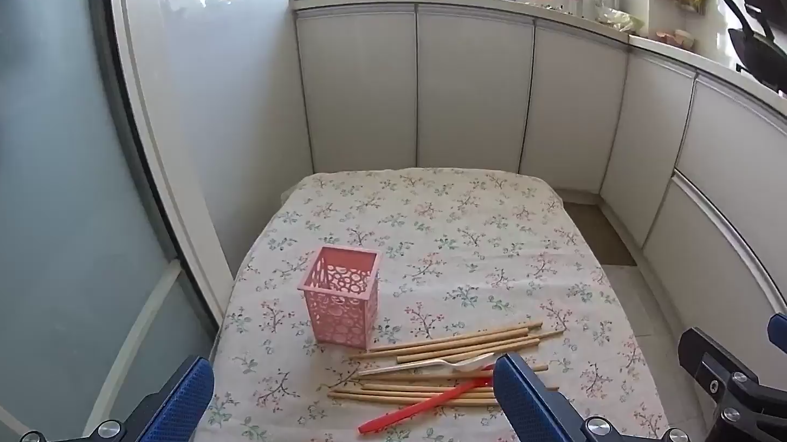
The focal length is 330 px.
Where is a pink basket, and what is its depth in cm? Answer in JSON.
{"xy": [342, 314], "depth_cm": 36.9}
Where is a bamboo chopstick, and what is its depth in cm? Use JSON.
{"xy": [387, 350], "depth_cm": 40.3}
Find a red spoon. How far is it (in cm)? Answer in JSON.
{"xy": [375, 424], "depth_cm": 32.4}
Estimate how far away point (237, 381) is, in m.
0.373
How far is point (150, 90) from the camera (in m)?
0.261
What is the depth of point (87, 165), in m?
0.219
